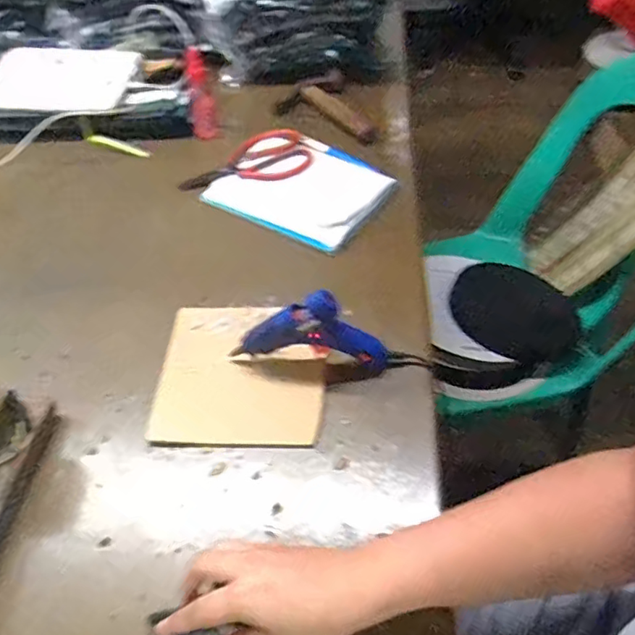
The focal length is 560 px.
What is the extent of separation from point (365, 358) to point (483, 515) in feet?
0.62

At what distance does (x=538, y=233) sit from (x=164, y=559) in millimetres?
928

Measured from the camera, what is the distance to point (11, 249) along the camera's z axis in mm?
692

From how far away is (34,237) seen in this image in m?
0.71

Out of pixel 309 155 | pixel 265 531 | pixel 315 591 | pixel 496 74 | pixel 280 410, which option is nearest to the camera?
pixel 315 591

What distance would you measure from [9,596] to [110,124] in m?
0.67

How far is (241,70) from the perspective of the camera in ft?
3.21

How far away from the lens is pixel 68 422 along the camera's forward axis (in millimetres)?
514

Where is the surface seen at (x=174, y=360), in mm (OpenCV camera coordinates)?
(-144, 44, 563)

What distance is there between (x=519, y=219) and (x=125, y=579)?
949mm

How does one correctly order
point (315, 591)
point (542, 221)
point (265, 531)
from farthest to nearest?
point (542, 221), point (265, 531), point (315, 591)

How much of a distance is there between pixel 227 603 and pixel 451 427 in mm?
583

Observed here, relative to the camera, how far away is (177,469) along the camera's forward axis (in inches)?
18.99

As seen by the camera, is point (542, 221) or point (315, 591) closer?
point (315, 591)

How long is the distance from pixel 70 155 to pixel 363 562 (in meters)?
0.73

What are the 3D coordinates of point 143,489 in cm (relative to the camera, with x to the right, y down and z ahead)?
(-14.8, 14.7, 47.3)

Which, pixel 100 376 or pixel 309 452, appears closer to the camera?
pixel 309 452

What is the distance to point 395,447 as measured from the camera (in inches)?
19.16

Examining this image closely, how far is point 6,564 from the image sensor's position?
0.43 m

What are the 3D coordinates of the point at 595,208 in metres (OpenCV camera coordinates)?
(0.441, -0.171, 0.899)

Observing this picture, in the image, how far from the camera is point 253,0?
0.84 meters

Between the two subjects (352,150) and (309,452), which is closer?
(309,452)

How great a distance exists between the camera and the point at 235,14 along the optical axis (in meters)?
0.88
